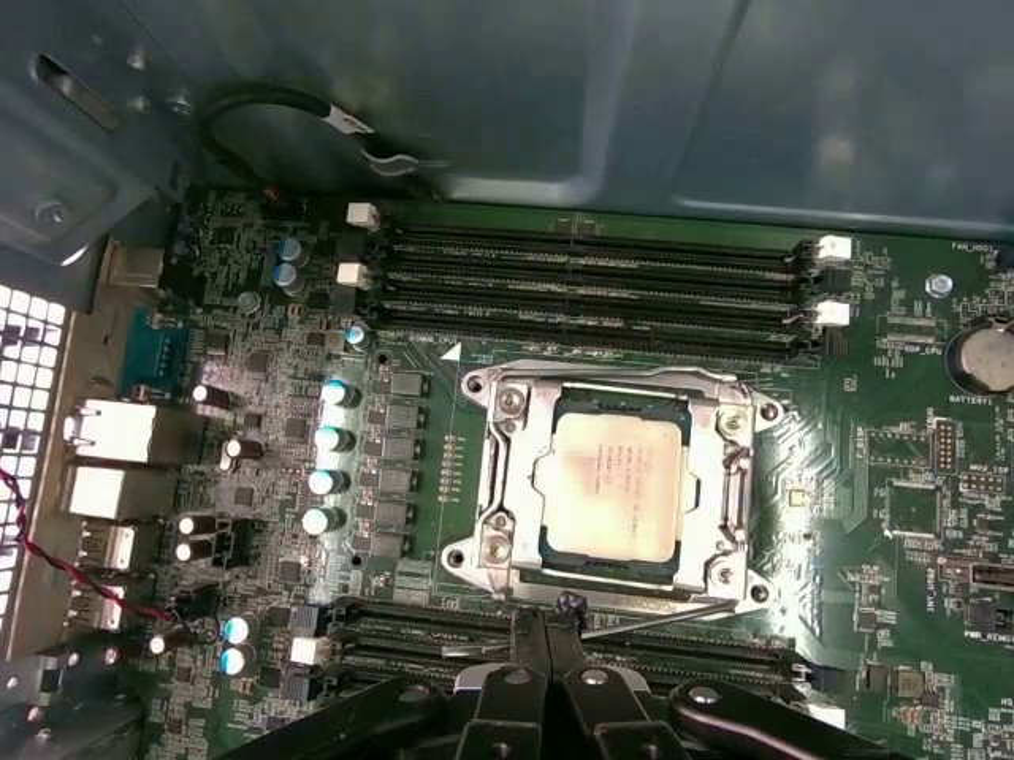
Give me the range from the camera to the cpu. Answer in a sentence.
From the viewpoint of this photo, the cpu is 195mm away.
Looking at the picture, what's the actual width of the cpu? Answer in a sentence.
Side to side, the width of the cpu is about 45mm.
What is the Euclidean distance between the cpu at pixel (x=615, y=483) and the green motherboard at pixel (x=888, y=474)? Answer in a sentence.
The distance from the cpu to the green motherboard is 87mm.
